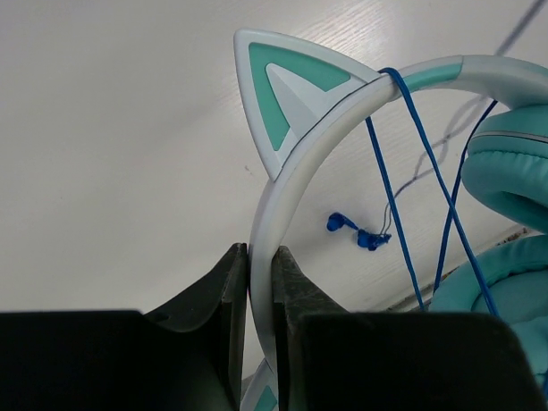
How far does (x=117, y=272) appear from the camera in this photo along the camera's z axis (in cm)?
36.1

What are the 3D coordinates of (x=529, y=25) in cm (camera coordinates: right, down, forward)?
(25.8, -18.2, 35.4)

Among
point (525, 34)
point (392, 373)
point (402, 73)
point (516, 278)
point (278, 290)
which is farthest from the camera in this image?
point (525, 34)

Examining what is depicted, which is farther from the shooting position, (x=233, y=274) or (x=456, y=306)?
(x=456, y=306)

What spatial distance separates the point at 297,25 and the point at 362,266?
25.5 cm

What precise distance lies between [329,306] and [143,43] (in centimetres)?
36.6

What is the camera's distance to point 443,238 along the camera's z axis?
352 mm

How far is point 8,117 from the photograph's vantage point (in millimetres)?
360

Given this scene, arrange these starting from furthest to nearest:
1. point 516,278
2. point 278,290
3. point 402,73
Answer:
point 516,278, point 402,73, point 278,290

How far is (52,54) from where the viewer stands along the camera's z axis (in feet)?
1.179

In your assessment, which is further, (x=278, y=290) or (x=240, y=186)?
(x=240, y=186)

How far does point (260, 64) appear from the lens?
0.393 feet

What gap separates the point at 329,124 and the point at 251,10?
0.294 metres

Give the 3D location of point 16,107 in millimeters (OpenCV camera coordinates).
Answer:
(-266, -101, 360)

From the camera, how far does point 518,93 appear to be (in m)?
0.133

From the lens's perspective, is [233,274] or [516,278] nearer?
[233,274]

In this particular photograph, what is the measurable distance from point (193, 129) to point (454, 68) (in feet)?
0.915

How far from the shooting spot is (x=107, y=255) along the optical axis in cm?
36.1

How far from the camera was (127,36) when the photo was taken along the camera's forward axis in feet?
1.176

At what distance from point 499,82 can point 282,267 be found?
0.343 feet

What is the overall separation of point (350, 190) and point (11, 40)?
0.381 metres

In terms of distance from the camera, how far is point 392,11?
355 mm

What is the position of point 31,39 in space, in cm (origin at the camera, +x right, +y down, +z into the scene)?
(-24.9, -17.0, 35.9)
